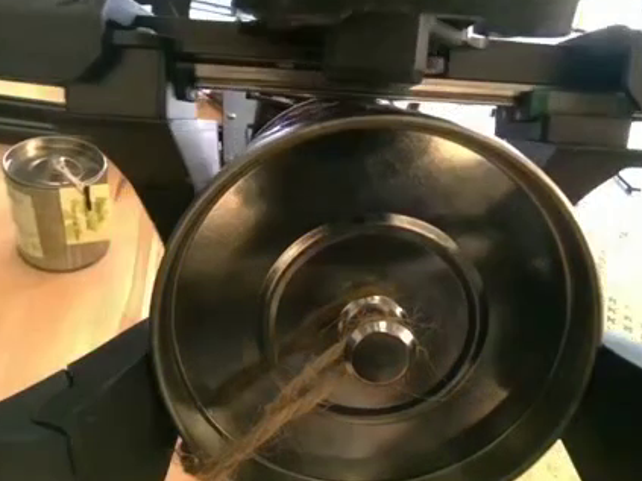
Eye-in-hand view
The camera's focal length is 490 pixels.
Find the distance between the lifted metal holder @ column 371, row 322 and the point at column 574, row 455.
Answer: around 47mm
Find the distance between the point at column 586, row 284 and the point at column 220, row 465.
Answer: around 69mm
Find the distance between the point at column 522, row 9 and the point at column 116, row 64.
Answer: around 89mm
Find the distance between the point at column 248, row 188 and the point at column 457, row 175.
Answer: around 34mm
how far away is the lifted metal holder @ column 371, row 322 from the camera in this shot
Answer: around 78mm
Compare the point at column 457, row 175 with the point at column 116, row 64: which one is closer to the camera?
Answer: the point at column 457, row 175
